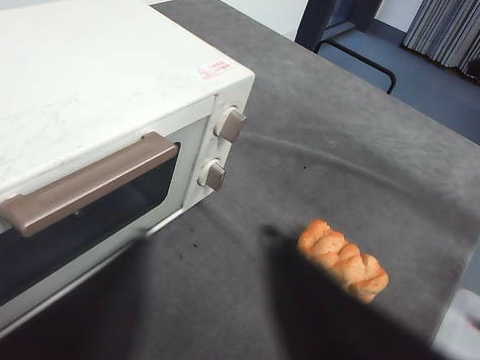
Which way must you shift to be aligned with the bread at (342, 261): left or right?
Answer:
right
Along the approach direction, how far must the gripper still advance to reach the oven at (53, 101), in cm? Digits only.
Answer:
23.1
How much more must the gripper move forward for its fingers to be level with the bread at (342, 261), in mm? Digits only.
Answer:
327
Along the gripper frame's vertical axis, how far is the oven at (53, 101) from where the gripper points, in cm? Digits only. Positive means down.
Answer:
3.0
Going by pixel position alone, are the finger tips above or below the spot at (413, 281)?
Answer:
above
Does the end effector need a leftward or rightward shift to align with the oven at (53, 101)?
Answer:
left
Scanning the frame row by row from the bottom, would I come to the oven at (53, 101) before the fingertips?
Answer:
no
